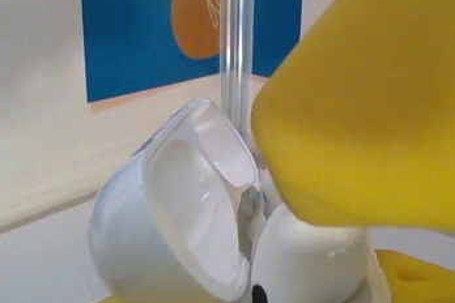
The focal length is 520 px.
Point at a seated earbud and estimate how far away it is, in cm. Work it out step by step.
Location: (307, 269)
Endpoints: (252, 260), (355, 290)
Size in the image = √((355 - 252)² + (290 - 260)²) = 107 px
Physical size ≈ 1.4 cm
Distance = focal length · physical size / size in the image = 520 · 1.4 / 107 = 6.8 cm
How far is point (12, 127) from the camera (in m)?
0.61
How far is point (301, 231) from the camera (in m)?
0.07
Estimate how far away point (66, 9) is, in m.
0.64
